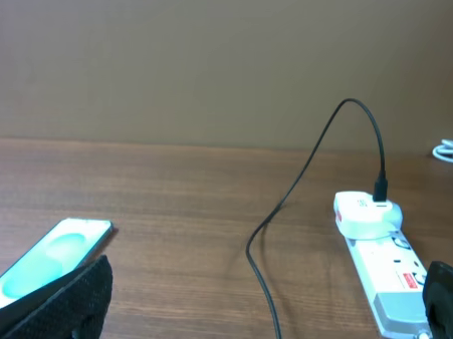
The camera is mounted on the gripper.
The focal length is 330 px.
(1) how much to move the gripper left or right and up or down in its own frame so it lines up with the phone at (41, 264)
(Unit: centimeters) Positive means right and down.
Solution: -23.8, 17.1
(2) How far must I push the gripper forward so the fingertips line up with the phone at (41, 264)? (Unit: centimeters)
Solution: 18.8
